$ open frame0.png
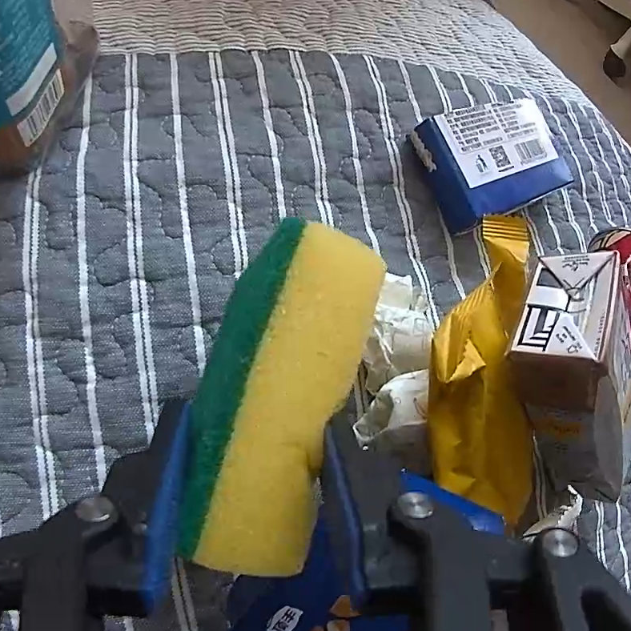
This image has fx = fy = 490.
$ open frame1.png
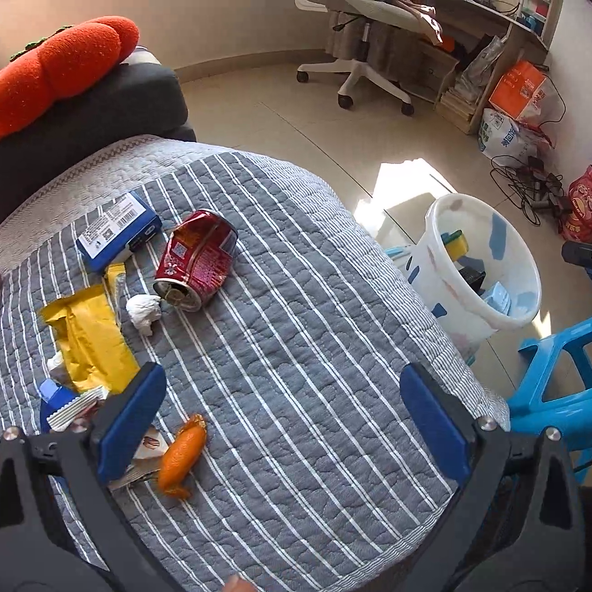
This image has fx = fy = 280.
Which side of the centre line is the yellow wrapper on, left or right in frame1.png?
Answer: Left
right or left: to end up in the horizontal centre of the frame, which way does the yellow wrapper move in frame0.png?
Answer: Left
